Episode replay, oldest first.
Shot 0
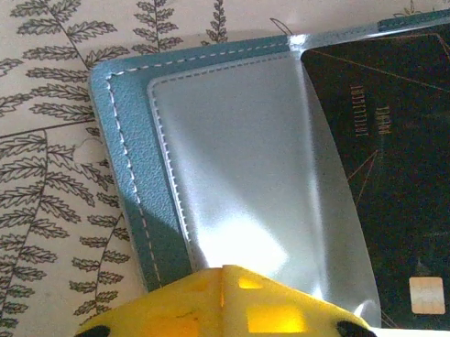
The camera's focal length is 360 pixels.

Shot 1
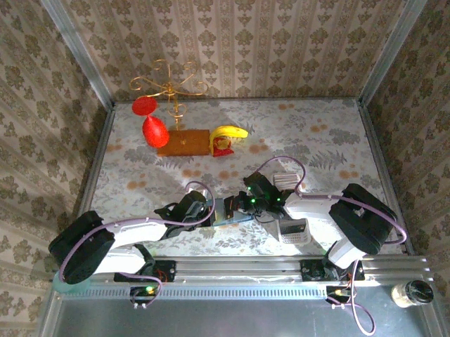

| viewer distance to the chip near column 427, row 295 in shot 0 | 104 mm |
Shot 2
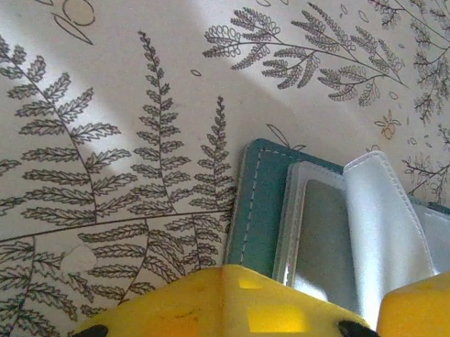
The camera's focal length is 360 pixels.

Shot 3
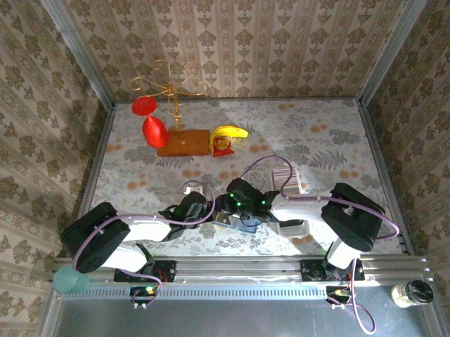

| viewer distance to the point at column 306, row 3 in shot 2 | 131 mm |
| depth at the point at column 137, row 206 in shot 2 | 88 mm |
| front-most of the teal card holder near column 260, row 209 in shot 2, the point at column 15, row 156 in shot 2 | the point at column 15, row 156 in shot 2 |
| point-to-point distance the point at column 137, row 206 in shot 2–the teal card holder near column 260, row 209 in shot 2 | 36 mm |
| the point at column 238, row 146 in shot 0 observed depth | 98 mm |
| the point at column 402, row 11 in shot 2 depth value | 171 mm |
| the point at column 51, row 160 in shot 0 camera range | 80 mm |
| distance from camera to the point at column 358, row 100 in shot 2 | 143 mm |
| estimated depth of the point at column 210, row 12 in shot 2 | 105 mm |
